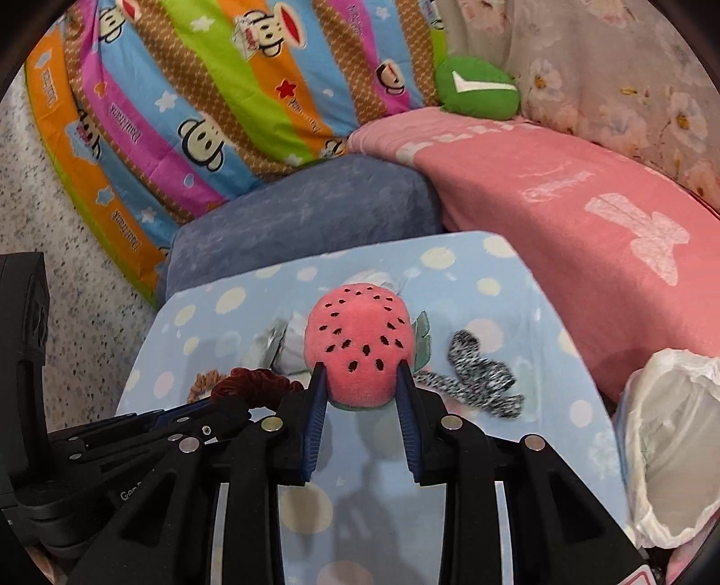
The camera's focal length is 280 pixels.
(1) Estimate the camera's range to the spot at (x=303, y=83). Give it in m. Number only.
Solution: 0.654
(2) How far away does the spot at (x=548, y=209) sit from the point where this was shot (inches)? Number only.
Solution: 14.3
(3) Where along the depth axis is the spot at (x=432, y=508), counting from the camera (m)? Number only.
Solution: 0.178
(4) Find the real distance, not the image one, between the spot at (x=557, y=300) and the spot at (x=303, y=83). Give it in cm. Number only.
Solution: 88.9
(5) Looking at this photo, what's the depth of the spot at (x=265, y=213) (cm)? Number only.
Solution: 66.0
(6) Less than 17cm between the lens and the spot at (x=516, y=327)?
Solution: no
